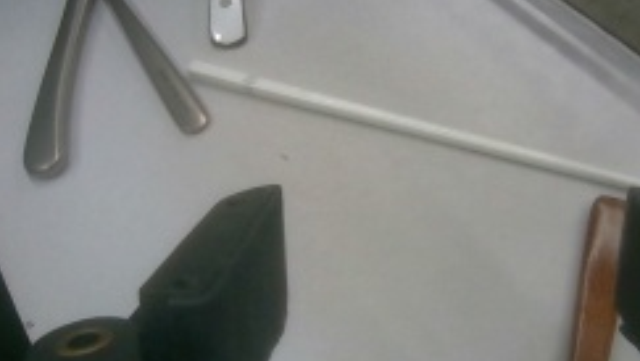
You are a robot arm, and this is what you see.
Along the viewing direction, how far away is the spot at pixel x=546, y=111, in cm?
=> 22.8
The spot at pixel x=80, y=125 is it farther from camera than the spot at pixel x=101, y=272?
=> Yes.
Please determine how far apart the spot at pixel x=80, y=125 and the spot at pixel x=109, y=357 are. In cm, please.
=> 22.1
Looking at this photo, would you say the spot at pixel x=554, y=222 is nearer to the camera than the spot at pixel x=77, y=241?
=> Yes.
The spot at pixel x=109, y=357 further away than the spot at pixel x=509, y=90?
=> No.
